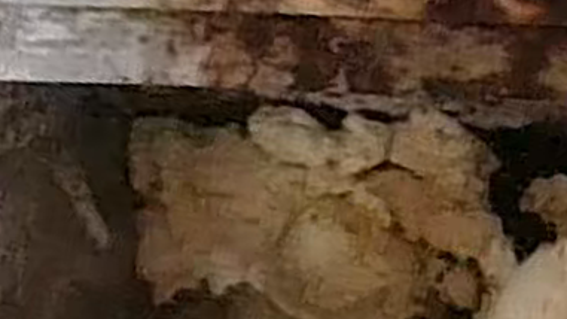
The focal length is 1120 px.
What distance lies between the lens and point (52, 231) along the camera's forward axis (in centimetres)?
54.9

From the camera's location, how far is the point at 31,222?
0.521 meters

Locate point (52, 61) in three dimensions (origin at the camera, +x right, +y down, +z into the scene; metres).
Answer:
(-0.094, -0.039, 0.468)

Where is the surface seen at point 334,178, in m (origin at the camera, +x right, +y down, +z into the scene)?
(0.028, 0.010, 0.621)

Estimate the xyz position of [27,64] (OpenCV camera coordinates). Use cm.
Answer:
(-10.6, -3.9, 47.7)

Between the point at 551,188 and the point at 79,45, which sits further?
the point at 551,188

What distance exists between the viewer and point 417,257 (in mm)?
646

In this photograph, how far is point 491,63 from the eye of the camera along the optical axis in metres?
0.446

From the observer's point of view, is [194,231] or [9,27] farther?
[194,231]

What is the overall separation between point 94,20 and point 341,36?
0.103 metres

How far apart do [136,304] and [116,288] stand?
0.116 ft

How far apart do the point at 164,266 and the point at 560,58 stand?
0.313m

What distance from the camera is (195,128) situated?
0.628 m

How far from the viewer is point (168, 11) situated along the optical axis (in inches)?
18.69

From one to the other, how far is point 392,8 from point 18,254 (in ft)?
0.650

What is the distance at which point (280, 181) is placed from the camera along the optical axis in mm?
625

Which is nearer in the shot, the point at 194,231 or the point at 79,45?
the point at 79,45

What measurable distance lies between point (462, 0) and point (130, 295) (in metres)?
0.309

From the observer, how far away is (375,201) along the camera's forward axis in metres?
0.621

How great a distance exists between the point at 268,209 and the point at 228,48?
186 mm

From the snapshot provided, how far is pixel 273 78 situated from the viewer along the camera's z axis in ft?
1.505
